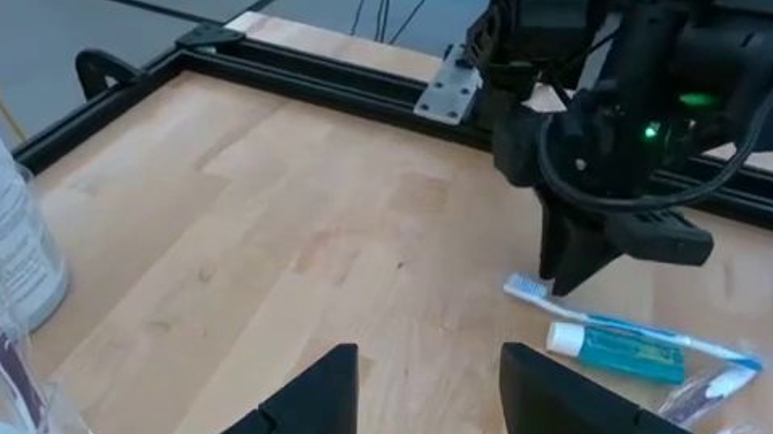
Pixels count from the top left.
Is the pixel column number of the white cap at pixel x=565, y=336 higher than that of the image's centre column?
yes
To blur out the teal toothpaste tube for privacy, which half of the image should I blur, right or left?
right
